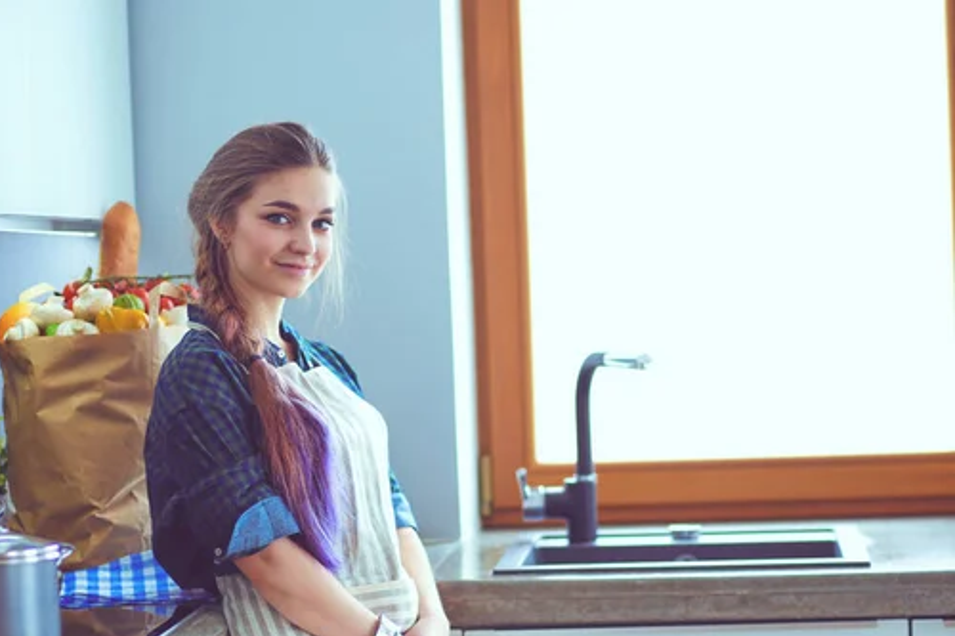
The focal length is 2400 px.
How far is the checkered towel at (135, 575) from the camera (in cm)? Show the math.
Endpoints: (59, 601), (212, 598)
Actual span ≈ 24.5 cm
Span in pixels = √((212 - 59)² + (601 - 598)²) = 153 px
Distance from the camera = focal length · actual span / span in pixels = 2400 · 24.5 / 153 = 384.3 cm
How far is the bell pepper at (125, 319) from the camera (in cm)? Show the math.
Endpoints: (95, 322), (147, 317)
Actual span ≈ 8.6 cm
Span in pixels = √((147 - 95)² + (322 - 317)²) = 52 px
Distance from the camera = focal length · actual span / span in pixels = 2400 · 8.6 / 52 = 396.9 cm
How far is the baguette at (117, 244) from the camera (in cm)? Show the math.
Endpoints: (121, 200), (118, 277)
Actual span ≈ 14.2 cm
Span in pixels = √((121 - 118)² + (277 - 200)²) = 77 px
Distance from the camera = focal length · actual span / span in pixels = 2400 · 14.2 / 77 = 442.6 cm
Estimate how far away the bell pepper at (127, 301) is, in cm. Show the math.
Endpoints: (114, 299), (145, 304)
Actual span ≈ 5.3 cm
Span in pixels = √((145 - 114)² + (304 - 299)²) = 31 px
Distance from the camera = focal length · actual span / span in pixels = 2400 · 5.3 / 31 = 410.3 cm
